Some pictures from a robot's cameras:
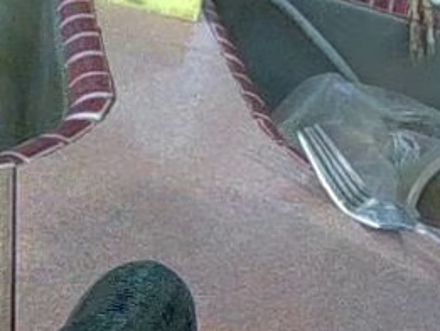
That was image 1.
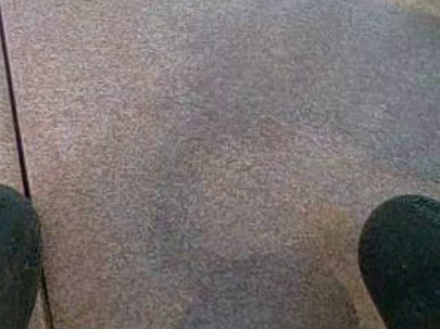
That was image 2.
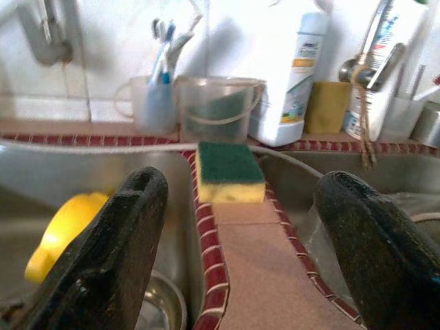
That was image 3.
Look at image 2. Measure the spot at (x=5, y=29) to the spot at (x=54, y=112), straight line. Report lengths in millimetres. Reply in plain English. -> The distance is about 31 mm.
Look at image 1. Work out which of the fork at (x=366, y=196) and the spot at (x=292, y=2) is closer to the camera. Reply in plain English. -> That's the fork at (x=366, y=196).
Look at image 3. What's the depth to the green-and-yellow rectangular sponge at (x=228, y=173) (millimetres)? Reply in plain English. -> Looks like 287 mm.
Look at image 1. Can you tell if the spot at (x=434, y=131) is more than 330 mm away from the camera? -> Yep
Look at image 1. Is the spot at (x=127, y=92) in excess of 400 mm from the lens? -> Nope
